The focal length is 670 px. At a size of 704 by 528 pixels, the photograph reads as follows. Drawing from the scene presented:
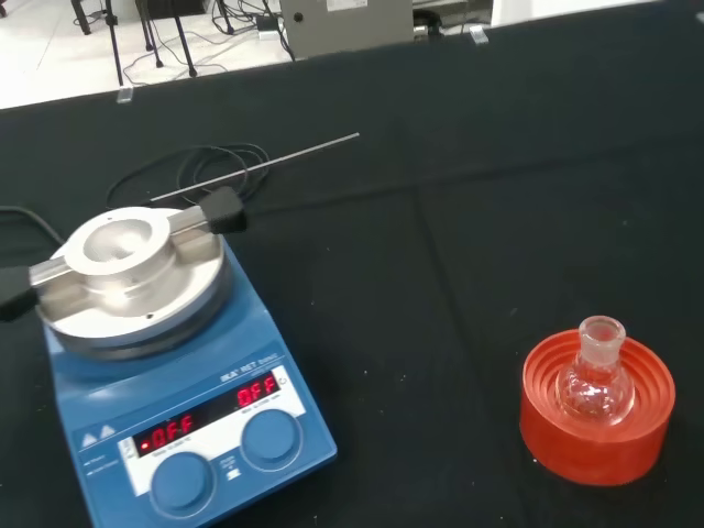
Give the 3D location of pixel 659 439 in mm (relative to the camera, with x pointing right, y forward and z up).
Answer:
(192, 430, -111)

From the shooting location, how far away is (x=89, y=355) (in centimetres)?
49.0

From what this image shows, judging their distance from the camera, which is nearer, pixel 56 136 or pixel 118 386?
pixel 118 386

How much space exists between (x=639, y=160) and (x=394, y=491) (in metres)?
0.45

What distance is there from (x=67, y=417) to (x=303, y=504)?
171 millimetres

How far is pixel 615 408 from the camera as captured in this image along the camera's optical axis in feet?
1.42

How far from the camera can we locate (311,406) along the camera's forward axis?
0.47 m

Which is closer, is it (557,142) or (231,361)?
(231,361)

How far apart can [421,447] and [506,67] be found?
1.884ft

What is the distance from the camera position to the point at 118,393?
47.4cm

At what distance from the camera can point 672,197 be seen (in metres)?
0.65

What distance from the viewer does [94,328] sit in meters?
0.48

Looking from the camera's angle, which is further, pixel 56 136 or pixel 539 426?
pixel 56 136

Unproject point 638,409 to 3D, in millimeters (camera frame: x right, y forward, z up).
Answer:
(183, 439, -94)

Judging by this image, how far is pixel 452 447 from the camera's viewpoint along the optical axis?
0.48 meters

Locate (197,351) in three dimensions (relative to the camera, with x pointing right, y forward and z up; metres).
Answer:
(-0.116, 0.493, -0.063)

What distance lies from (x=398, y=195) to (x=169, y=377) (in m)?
0.32

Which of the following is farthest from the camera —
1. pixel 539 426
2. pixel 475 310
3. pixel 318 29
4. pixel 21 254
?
pixel 318 29

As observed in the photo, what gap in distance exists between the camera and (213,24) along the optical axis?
3069mm

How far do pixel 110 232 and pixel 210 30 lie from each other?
9.065 ft

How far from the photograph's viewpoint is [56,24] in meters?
3.29

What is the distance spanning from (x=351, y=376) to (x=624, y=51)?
611 mm

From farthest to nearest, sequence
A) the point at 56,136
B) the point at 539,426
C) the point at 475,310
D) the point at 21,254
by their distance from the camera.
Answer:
the point at 56,136, the point at 21,254, the point at 475,310, the point at 539,426
